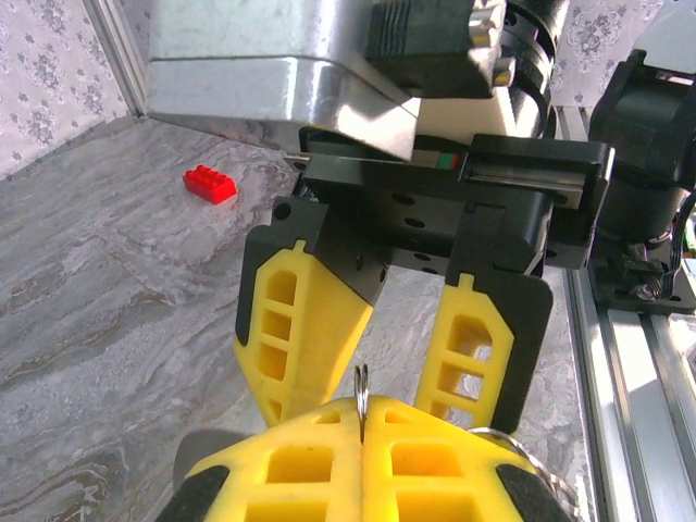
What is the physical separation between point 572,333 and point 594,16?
452 mm

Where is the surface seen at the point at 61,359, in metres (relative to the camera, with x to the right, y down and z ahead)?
(-0.233, 0.078, 0.337)

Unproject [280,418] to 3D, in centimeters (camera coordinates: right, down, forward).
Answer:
(-2.2, 4.7, 12.8)

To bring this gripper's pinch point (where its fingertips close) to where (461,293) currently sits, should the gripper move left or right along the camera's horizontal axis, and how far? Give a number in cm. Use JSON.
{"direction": "right", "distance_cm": 2.5}

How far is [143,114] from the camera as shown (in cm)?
81.2

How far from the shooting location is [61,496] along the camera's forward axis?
0.836 feet

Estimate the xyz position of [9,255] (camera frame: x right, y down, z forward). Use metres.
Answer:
(-0.370, -0.007, 0.453)

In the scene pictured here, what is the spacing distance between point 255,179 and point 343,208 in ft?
1.386

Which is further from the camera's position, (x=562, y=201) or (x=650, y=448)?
(x=650, y=448)

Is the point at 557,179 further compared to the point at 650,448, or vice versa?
the point at 650,448

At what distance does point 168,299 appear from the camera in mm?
380

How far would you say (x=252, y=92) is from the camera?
67mm

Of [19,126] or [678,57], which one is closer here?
[678,57]

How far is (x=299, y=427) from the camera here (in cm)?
7.6

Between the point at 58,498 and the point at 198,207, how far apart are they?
316 millimetres

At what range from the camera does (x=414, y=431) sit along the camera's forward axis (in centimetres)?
7.4

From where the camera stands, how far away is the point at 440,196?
4.39 inches

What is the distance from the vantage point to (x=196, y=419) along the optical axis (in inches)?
11.31

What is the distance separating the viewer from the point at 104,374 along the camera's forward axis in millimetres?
322

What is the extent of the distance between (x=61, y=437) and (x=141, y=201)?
307 mm

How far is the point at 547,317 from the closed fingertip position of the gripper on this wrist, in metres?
0.049

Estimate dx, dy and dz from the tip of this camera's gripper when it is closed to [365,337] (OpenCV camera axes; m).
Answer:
(0.008, 0.023, 0.236)

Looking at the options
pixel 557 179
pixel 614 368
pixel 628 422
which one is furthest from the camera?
pixel 614 368

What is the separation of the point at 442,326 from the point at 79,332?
360 mm

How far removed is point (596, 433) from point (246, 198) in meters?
0.408

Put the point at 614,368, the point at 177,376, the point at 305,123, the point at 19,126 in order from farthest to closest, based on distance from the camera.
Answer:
1. the point at 19,126
2. the point at 177,376
3. the point at 614,368
4. the point at 305,123

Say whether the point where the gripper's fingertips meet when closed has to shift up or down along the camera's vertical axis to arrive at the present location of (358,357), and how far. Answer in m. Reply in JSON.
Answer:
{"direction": "down", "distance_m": 0.036}
